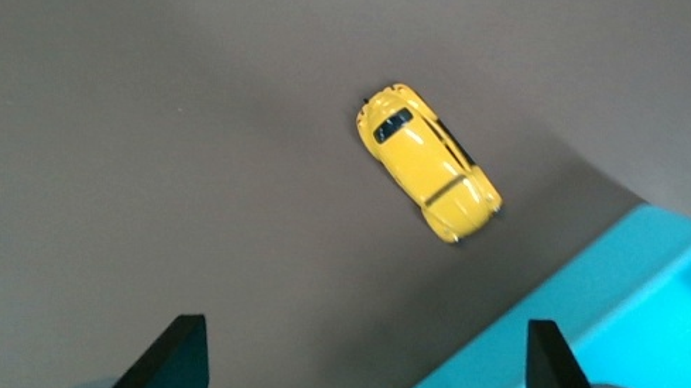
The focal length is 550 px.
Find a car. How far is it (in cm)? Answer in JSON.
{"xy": [426, 161], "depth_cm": 32.1}
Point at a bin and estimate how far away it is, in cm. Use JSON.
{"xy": [632, 357], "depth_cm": 35.9}
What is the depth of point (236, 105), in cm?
35.3
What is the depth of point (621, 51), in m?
0.341
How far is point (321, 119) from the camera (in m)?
0.352
